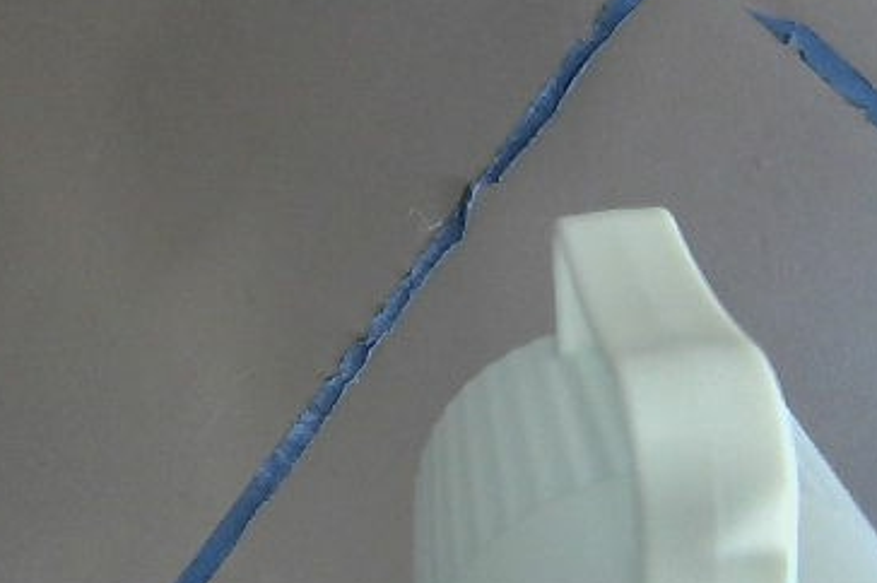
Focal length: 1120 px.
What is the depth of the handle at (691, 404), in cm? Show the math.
Physical size: about 2.3 cm
Edge pixels: (626, 427), (774, 376)
Size in the image = sqrt((774 - 626)^2 + (427 - 376)^2) = 157 px
Depth = focal length * physical size / size in the image = 1120 * 2.3 / 157 = 16.4 cm
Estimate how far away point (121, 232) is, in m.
0.357
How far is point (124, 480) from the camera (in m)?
0.380
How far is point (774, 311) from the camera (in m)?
0.415
